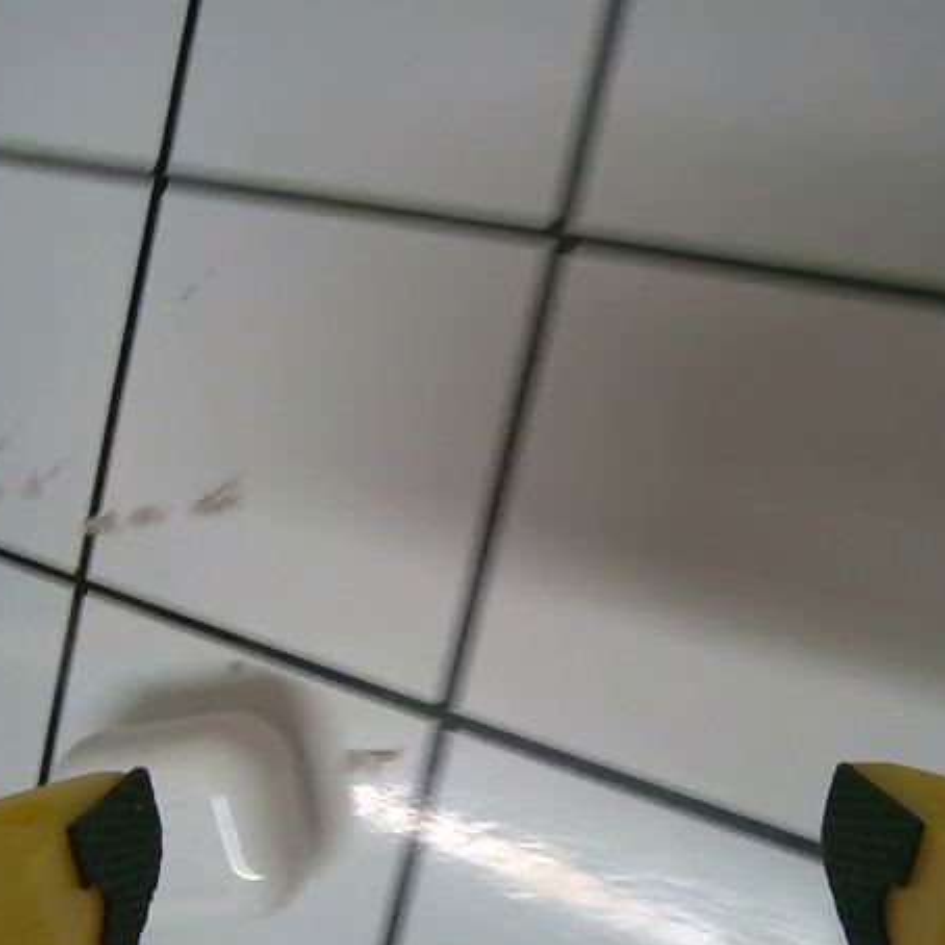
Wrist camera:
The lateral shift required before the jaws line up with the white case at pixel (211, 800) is 6 cm to the left.
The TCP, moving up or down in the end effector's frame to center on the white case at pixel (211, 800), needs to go 7 cm down.
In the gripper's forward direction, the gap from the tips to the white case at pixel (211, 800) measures 7 cm.
